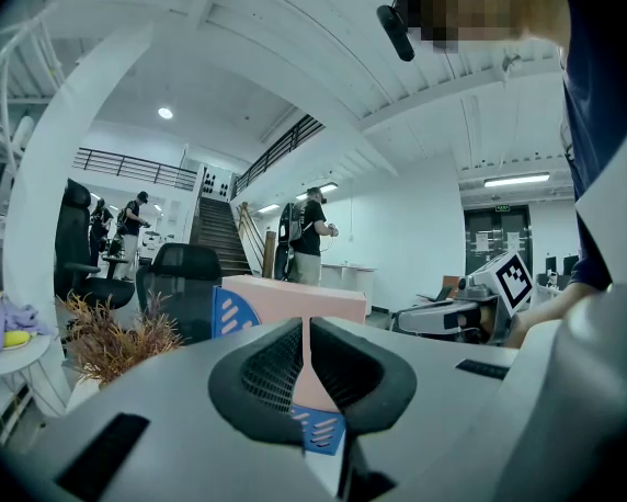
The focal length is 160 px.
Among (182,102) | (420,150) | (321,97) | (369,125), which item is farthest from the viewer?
(182,102)

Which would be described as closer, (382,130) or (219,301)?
(219,301)

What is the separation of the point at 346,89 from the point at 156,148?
18.670 ft

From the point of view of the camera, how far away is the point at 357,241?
2.981 m

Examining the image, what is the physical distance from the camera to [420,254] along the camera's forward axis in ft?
7.293

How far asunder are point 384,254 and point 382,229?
423 millimetres

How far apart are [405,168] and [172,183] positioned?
5915mm

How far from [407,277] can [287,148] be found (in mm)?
3213

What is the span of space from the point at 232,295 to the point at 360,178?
3313 millimetres

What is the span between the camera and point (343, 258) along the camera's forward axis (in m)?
3.155

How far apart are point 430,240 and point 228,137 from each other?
6.127 m

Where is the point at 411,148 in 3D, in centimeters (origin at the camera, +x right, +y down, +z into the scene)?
(149.3, -149.8, 203.6)

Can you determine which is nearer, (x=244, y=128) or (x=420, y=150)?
(x=420, y=150)

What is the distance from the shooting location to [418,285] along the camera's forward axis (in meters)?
2.205

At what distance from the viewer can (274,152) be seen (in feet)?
11.087

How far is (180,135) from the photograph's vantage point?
369.3cm

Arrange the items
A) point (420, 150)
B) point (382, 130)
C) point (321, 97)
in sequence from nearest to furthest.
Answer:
point (321, 97) → point (382, 130) → point (420, 150)

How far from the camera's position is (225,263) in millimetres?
3231

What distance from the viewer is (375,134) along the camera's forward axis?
1.862 m

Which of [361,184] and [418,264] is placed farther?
[361,184]

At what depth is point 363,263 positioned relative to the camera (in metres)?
2.868

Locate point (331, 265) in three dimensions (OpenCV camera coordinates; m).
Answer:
(0.322, 0.265, 2.940)

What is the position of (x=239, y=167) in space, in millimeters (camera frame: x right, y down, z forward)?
(-2725, -3107, 5335)
